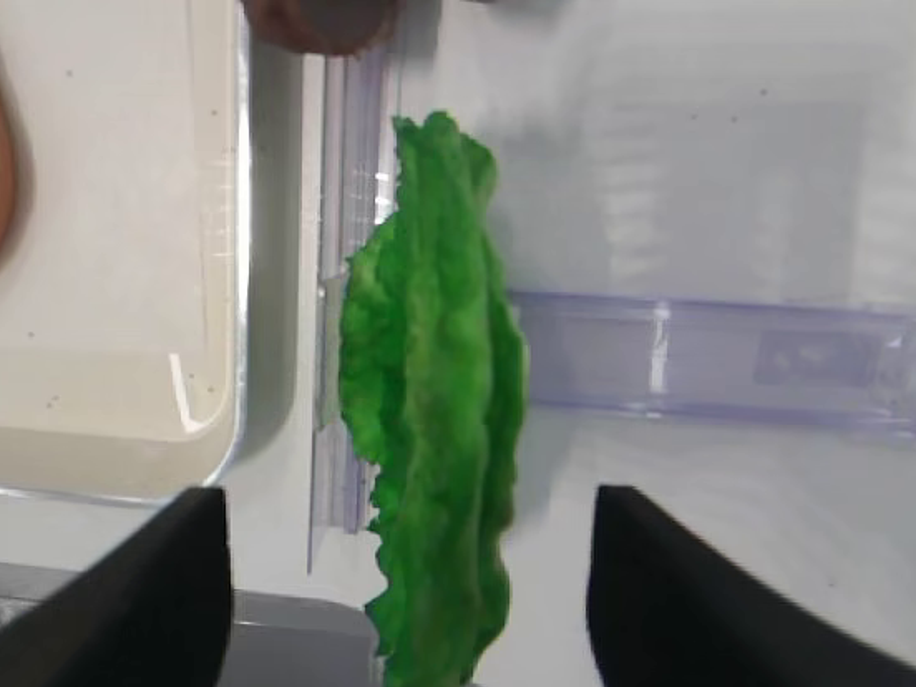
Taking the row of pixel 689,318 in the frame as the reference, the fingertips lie below it.
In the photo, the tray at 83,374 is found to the left of the gripper.
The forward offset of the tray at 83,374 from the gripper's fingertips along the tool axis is 125 mm.
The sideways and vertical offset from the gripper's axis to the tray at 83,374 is 98 mm to the left and 23 mm down.
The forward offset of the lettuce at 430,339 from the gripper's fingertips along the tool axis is 27 mm.
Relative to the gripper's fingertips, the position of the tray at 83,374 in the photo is higher.
